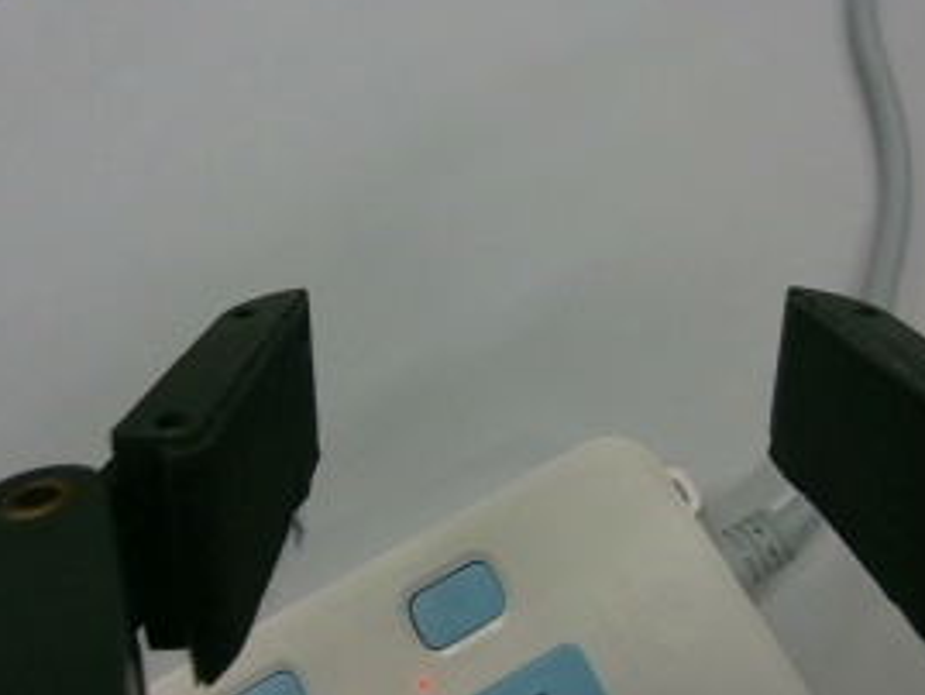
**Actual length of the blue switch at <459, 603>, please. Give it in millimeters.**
18 mm

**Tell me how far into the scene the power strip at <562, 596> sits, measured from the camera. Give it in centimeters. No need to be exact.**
15 cm

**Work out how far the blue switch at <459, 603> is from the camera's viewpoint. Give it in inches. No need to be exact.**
6 in

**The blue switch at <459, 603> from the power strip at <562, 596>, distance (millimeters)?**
20 mm

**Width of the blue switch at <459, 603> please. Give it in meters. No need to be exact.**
0.01 m

